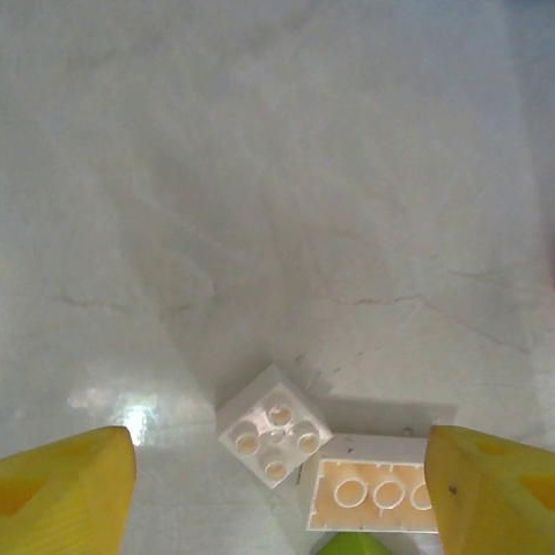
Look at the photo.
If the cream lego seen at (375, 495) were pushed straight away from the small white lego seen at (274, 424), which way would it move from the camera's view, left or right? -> right
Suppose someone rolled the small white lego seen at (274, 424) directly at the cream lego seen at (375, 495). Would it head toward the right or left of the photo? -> right
